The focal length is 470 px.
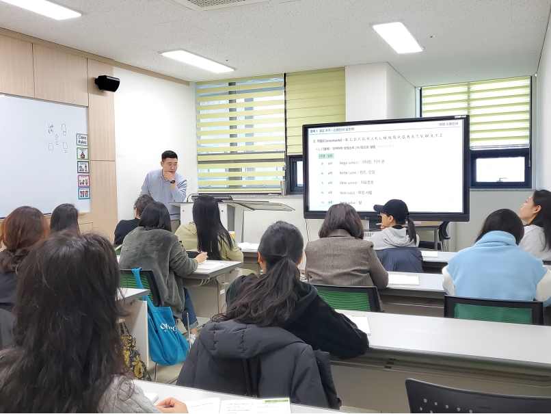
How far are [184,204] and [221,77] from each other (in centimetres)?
266

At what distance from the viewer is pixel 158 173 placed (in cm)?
585

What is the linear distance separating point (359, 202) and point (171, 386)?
4173 millimetres

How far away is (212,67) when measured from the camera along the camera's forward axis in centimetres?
605

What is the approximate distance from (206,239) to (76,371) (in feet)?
9.84

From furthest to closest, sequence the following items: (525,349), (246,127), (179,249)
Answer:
(246,127), (179,249), (525,349)

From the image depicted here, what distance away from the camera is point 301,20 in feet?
14.0

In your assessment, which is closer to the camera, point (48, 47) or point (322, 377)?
point (322, 377)

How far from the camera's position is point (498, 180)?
666cm

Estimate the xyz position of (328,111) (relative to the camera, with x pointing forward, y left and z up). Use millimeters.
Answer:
(6410, -720, 1301)

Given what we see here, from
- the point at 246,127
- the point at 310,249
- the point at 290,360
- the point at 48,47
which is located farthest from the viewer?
the point at 246,127

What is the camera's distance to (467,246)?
638 centimetres

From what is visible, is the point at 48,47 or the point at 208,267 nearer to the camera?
the point at 208,267

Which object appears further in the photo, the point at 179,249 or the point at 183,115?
the point at 183,115

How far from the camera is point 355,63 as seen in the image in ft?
19.8

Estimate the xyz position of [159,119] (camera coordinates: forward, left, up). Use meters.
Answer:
(6.44, 1.58, 1.19)

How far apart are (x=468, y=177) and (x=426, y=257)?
58.7 inches

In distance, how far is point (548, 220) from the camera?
127 inches

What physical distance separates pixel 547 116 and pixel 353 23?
2.09 m

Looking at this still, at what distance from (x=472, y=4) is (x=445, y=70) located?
249 cm

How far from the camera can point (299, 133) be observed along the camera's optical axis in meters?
6.53

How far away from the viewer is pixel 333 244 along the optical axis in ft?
8.79

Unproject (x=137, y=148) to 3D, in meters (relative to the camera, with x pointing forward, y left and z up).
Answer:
(6.07, 1.77, 0.75)
